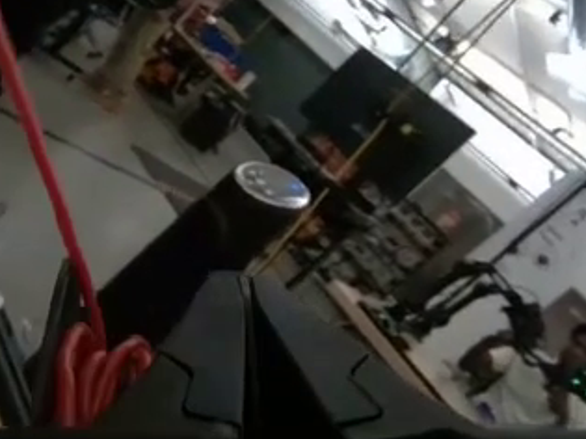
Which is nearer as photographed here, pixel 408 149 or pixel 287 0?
pixel 408 149

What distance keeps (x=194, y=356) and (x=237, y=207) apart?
84.5 cm

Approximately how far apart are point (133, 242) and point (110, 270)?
0.45 m

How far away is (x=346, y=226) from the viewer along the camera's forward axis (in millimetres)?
2638

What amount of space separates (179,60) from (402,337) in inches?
127.81

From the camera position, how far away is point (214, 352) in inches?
2.89

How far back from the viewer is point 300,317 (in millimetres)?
87

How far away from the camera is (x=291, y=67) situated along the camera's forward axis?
4.75 metres

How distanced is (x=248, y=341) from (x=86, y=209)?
2.97 m

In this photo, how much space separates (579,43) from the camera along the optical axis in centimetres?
398.8

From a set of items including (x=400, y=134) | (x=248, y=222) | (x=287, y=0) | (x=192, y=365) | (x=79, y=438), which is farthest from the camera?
(x=287, y=0)

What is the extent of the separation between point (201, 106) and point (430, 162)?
9.078ft

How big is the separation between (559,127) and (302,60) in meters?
1.85

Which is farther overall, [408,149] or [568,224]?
[568,224]

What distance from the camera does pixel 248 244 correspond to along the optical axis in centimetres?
93.5

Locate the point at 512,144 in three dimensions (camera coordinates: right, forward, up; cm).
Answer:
(151.4, 458.0, 53.8)

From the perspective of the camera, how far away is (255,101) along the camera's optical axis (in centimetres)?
476.9

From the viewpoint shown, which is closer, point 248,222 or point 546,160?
point 248,222

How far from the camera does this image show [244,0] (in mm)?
4805

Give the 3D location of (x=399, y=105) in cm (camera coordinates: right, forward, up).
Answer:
(40.2, 247.2, 45.2)

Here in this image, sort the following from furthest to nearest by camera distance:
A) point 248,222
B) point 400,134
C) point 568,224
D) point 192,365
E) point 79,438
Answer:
point 568,224 → point 400,134 → point 248,222 → point 192,365 → point 79,438

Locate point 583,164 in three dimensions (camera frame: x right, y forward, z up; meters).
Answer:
(1.865, 4.331, 0.366)

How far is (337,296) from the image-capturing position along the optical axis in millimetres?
2296
